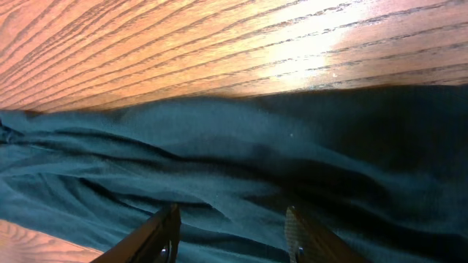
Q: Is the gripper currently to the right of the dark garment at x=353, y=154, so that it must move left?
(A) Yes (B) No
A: B
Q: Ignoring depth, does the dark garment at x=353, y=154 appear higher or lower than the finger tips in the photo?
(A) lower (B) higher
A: B
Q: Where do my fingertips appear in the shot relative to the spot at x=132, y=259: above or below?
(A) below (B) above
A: B
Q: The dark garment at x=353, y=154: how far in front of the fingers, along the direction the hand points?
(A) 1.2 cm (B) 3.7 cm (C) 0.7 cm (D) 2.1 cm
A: B
